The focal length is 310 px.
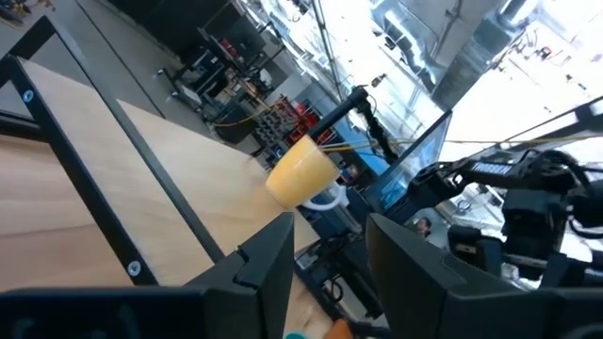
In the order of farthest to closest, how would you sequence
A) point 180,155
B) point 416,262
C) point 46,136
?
1. point 180,155
2. point 46,136
3. point 416,262

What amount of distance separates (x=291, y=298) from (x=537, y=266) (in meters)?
0.44

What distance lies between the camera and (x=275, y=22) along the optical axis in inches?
171.64

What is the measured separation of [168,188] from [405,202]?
0.65 metres

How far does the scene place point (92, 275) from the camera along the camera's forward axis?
29.9 cm

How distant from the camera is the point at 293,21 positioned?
4380 mm

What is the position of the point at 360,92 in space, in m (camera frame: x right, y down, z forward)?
(0.206, -0.292, 1.118)

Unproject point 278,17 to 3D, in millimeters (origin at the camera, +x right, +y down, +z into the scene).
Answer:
(-369, -2227, 4358)

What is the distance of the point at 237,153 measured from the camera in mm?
501

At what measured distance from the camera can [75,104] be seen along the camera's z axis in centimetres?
21.3

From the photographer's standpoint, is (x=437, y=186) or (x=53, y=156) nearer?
(x=53, y=156)

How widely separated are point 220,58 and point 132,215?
4.57 m

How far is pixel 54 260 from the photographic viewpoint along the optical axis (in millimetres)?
280

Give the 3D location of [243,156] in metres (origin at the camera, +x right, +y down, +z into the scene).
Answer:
(-0.103, -0.027, 0.519)

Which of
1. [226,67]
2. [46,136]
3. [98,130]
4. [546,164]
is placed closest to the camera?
[46,136]

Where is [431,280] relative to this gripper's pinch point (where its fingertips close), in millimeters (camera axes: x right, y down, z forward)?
(16, 3, -47)

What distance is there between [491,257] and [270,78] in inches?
170.81

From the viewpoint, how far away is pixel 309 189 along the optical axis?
47.8 centimetres

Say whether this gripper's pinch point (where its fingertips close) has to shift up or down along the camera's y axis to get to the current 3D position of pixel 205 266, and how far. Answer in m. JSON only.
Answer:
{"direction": "down", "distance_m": 0.041}

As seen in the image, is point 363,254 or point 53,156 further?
point 363,254

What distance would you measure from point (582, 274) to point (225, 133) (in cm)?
428.5

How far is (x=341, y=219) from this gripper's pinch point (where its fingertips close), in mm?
976

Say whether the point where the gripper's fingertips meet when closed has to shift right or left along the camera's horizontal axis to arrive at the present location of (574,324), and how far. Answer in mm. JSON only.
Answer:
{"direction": "right", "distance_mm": 22}

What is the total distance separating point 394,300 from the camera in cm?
8.1

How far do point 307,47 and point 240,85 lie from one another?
1.11 m

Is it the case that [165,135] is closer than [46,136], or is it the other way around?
[46,136]

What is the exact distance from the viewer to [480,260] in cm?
40.0
